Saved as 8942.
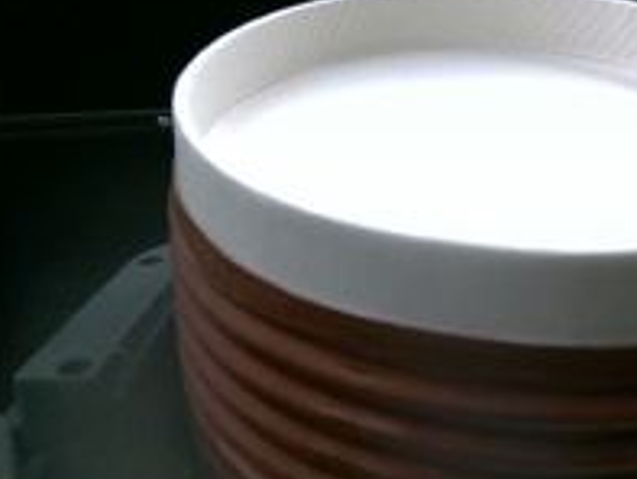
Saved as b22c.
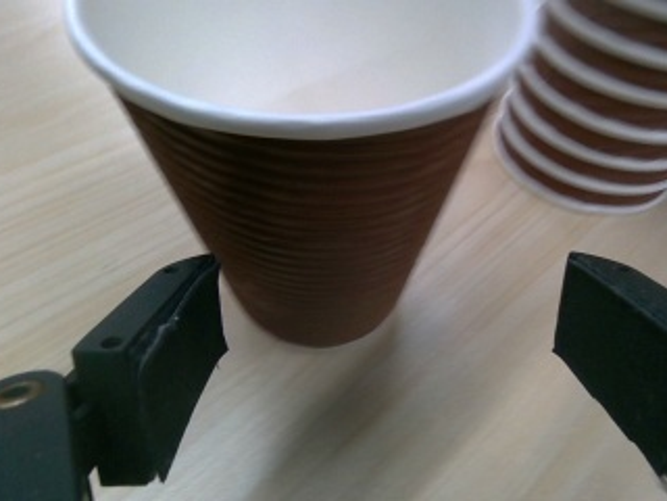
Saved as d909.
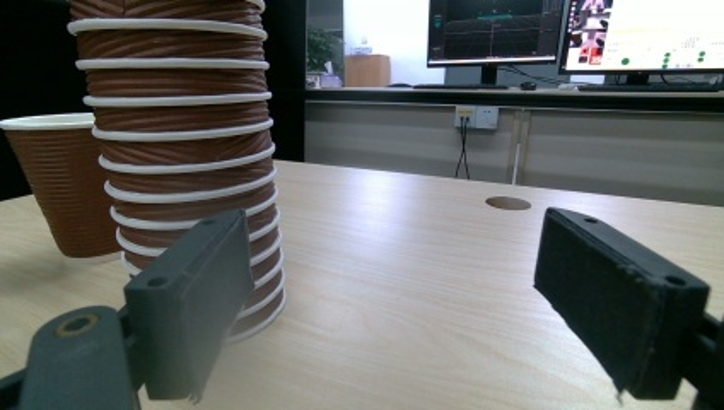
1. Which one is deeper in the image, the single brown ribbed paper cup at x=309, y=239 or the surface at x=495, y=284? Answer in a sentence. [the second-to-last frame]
The surface at x=495, y=284 is the farther one.
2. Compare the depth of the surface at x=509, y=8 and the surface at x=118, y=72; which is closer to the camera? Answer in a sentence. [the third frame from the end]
The surface at x=509, y=8 is closer to the camera.
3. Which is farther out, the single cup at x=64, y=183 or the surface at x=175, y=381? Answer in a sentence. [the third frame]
It would be the single cup at x=64, y=183.
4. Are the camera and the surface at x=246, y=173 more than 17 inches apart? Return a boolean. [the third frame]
False
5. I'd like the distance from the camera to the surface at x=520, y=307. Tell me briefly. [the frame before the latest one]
Somewhere near 6.7 inches.
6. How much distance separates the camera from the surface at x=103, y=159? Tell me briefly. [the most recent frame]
Roughly 6.8 inches.
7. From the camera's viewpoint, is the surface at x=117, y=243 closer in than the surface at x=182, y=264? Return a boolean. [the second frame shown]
False
